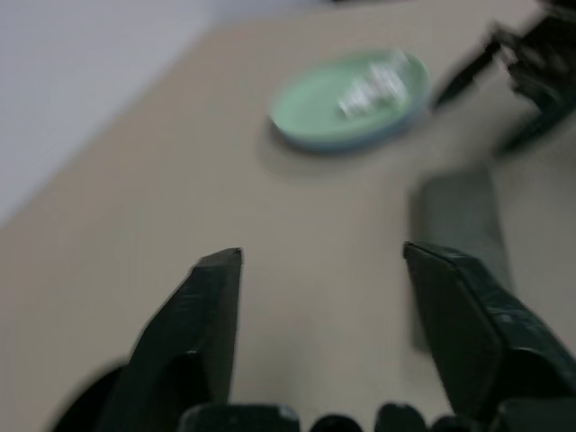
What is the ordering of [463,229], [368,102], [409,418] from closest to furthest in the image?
[409,418]
[463,229]
[368,102]

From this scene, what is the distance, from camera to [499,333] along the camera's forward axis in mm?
61

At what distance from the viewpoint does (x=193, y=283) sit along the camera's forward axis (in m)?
0.073

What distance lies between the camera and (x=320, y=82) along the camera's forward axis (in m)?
0.453

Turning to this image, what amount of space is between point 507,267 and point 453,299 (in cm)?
19.6

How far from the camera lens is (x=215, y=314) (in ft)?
0.221

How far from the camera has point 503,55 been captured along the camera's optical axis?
0.306 m

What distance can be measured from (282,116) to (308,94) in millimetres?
54

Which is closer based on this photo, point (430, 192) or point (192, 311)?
point (192, 311)

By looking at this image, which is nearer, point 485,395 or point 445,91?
point 485,395

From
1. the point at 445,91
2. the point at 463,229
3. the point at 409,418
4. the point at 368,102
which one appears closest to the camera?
the point at 409,418

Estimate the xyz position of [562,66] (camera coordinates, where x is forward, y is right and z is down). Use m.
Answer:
(0.253, 0.199, -0.110)

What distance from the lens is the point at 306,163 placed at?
1.240ft

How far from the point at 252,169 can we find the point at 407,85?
199 millimetres

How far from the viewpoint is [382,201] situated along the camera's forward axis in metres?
0.320

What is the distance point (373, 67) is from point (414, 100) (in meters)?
0.091

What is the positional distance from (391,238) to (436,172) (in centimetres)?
8.1

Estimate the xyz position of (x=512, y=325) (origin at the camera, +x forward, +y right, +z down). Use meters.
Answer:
(0.062, 0.040, 0.019)

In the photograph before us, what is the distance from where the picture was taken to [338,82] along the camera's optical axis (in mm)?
443

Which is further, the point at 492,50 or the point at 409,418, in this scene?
the point at 492,50

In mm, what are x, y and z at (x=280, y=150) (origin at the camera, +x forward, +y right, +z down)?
(403, -8, -77)

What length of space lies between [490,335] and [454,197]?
0.760 feet

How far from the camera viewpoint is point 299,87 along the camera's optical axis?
45.2 cm
